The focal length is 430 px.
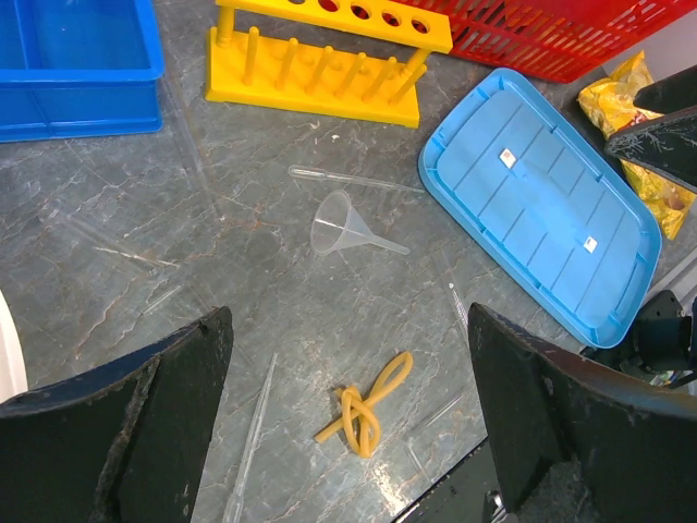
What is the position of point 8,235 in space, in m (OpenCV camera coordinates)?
(-0.270, -0.021, 0.329)

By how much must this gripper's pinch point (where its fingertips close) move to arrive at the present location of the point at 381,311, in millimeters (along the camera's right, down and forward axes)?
(29, 28, 278)

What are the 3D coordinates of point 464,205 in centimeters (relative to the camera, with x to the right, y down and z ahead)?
(12.6, -6.6, 48.9)

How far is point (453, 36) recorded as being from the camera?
505 mm

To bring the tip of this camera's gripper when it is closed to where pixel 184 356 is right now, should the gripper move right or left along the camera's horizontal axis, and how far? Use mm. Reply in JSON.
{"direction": "left", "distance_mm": 41}

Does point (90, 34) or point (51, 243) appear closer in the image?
point (51, 243)

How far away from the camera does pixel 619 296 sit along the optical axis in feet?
1.781

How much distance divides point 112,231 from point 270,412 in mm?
203

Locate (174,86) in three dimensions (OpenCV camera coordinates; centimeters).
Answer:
(-17.3, -17.0, 40.8)

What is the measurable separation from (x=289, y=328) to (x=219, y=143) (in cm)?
19.0

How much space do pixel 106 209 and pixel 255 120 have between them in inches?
6.45

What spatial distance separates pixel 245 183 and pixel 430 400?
0.914 feet

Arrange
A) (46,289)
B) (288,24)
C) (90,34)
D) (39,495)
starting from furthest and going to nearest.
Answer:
(288,24) → (90,34) → (46,289) → (39,495)

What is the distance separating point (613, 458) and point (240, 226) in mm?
367

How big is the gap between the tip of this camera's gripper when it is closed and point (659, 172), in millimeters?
229

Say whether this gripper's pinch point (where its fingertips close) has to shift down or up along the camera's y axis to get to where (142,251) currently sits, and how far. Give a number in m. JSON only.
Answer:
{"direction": "up", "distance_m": 0.030}

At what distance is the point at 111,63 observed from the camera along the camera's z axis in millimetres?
387

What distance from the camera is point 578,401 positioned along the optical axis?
0.077 metres

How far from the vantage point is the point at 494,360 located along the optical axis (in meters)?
0.121

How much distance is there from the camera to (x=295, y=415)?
372mm

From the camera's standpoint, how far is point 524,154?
54.2cm

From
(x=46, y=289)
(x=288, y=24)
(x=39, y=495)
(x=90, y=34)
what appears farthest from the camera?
(x=288, y=24)

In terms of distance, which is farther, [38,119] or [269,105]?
[269,105]

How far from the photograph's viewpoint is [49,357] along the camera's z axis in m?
0.319

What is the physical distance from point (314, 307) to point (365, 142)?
19.5cm

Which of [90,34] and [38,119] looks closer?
[38,119]

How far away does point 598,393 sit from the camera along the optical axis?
0.074m
